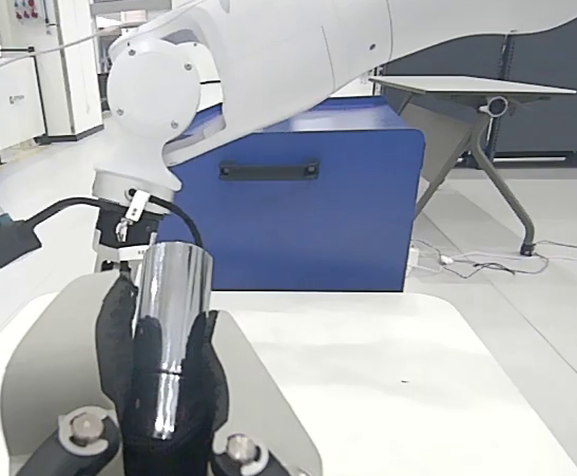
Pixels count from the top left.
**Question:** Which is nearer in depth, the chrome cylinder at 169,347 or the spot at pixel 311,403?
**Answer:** the chrome cylinder at 169,347

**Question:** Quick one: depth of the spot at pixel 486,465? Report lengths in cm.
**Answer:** ~42.4 cm

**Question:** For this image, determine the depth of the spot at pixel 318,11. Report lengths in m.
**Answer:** ~0.412 m

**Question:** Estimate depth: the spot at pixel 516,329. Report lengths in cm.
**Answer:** ~196.8 cm

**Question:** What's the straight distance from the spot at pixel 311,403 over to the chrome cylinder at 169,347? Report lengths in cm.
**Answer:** ~40.3 cm

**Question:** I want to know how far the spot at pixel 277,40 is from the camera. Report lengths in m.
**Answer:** ~0.413 m

